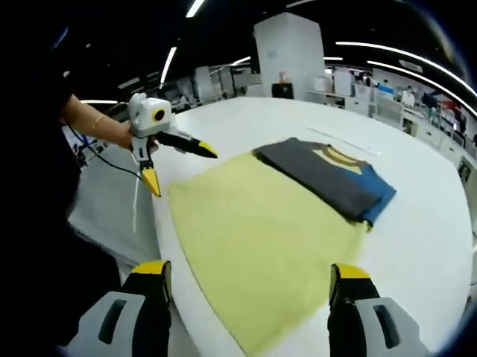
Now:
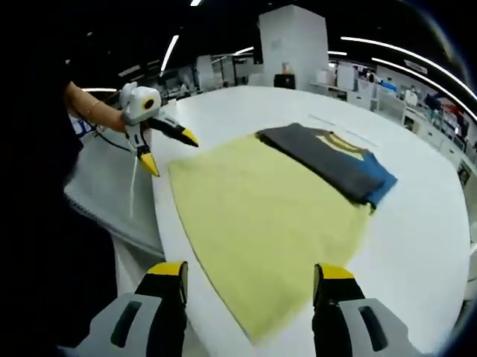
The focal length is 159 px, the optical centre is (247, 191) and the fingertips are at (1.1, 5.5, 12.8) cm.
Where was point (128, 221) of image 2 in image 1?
[131, 242]
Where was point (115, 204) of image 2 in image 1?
[117, 228]
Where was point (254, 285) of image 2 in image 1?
[251, 308]
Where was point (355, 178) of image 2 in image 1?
[352, 195]
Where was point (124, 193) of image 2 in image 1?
[126, 218]
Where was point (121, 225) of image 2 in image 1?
[125, 249]
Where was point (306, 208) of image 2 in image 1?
[302, 230]
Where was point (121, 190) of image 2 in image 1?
[122, 214]
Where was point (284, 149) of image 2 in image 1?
[280, 167]
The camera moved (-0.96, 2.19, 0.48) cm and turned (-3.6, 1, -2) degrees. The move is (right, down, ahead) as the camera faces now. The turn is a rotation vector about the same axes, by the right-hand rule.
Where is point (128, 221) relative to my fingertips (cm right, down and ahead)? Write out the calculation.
In image 1: (131, 242)
Lens distortion: too large to triangulate
Estimated depth ≈ 17.6 cm
Right of the camera ≈ -17.0 cm
Down from the camera ≈ 4.2 cm
Offset = (right, down, depth) - fingertips = (-17.0, 4.2, 17.6) - (1.1, 5.5, 12.8) = (-18.1, -1.3, 4.8) cm
If I closed now, would that point be between the fingertips? no
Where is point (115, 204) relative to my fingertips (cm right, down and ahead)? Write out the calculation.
In image 1: (117, 228)
Lens distortion: too large to triangulate
Estimated depth ≈ 17.0 cm
Right of the camera ≈ -19.3 cm
Down from the camera ≈ 1.8 cm
Offset = (right, down, depth) - fingertips = (-19.3, 1.8, 17.0) - (1.1, 5.5, 12.8) = (-20.4, -3.7, 4.2) cm
If I closed now, would that point be between the fingertips? no
